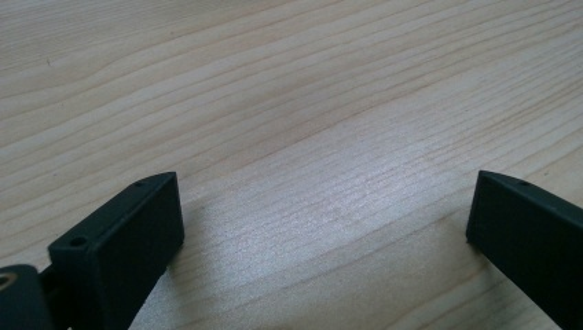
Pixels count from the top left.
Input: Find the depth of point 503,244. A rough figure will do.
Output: It's about 8 centimetres away.
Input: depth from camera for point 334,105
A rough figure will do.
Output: Point 334,105 sits about 14 centimetres away.
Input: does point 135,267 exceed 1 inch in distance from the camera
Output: Yes
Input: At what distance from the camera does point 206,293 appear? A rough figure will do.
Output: About 11 centimetres from the camera.
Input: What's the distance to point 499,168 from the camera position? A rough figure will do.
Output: Close to 13 centimetres.
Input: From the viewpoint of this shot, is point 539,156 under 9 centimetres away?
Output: No
